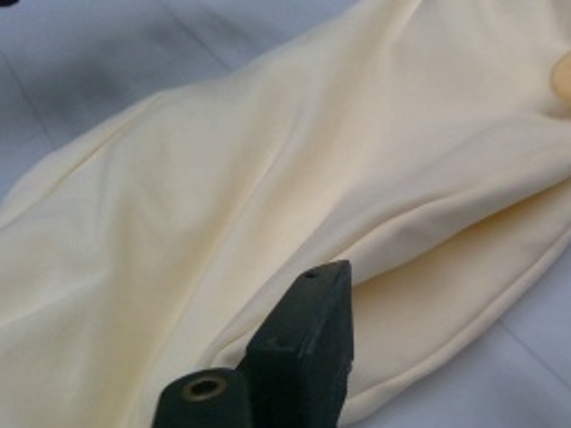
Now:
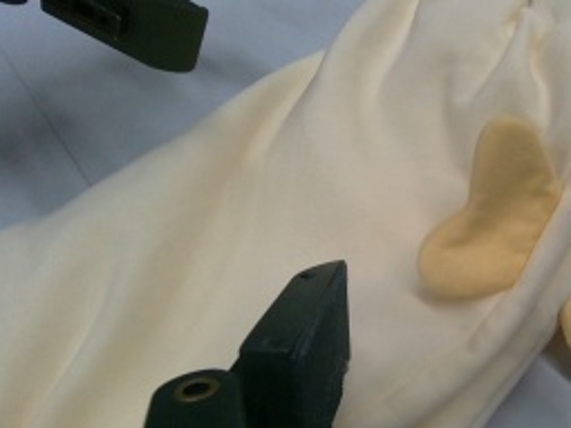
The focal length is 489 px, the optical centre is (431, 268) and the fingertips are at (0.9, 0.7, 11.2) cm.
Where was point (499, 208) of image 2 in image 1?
out of view
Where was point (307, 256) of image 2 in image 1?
[445, 103]
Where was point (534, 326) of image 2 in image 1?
out of view
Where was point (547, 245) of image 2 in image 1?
out of view
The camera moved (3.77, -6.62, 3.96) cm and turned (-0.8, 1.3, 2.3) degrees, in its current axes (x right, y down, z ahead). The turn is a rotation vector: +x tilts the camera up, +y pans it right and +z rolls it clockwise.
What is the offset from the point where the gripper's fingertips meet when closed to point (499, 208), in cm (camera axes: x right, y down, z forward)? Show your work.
Same point in image 1: out of view, so can't triangulate
Depth by eye ~ 12.6 cm
Right of the camera = (x - centre x) * depth / focal length = (499 - 431) * 12.6 / 489 = 1.8 cm
Down from the camera = (y - centre y) * depth / focal length = (208 - 268) * 12.6 / 489 = -1.5 cm
From the fingertips = (right, down, depth) - fingertips = (1.8, -1.5, 12.6) - (0.9, 0.7, 11.2) = (0.9, -2.2, 1.4) cm
Is that point where the fingertips would close? no
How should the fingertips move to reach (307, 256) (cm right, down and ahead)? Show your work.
Same point in image 1: (445, 103)
Lens distortion: small
With the camera's turn undone = (445, 103) rotated by (0.8, -1.3, -2.3) degrees = (427, 95)
Parallax in y = 95 - 256 = -161 px
Pixels from centre = 95 - 268 = -173 px
Depth = (focal length * move down - pixels from centre * move ahead) / parallax = (489 * (-6.62) - (-173) * 3.96) / (-161) = (-3237.18 - (-685.08)) / (-161) = -2552.1 / (-161) = 15.9 cm
Right of the camera = (x - centre x) * depth / focal length = (307 - 431) * 15.9 / 489 = -4.0 cm
Down from the camera = (y - centre y) * depth / focal length = (256 - 268) * 15.9 / 489 = -0.4 cm
From the fingertips = (right, down, depth) - fingertips = (-4.0, -0.4, 15.9) - (0.9, 0.7, 11.2) = (-4.9, -1.1, 4.7) cm
Is that point where the fingertips would close? no
